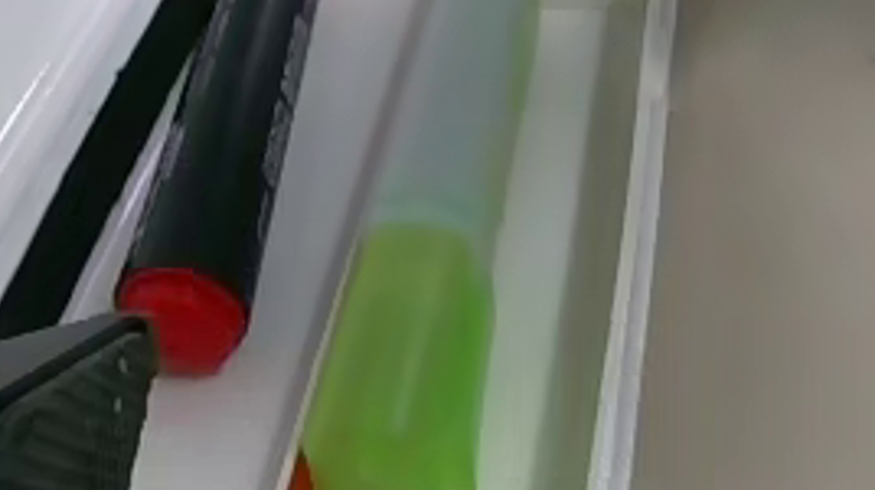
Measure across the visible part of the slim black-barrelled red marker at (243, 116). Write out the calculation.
Actual span ≈ 1.7 cm
Endpoints: (183, 96), (288, 131)
Span in the image = √((288 - 183)² + (131 - 96)²) = 111 px
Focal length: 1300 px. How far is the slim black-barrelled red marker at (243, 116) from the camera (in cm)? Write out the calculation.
Distance = focal length · actual span / span in the image = 1300 · 1.7 / 111 = 19.9 cm
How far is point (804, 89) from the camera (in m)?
0.217
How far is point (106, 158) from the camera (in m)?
0.200
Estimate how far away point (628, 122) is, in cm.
21.4
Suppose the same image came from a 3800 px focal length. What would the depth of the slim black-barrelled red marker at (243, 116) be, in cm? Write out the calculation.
Distance = focal length · actual span / span in the image = 3800 · 1.7 / 111 = 58.2 cm
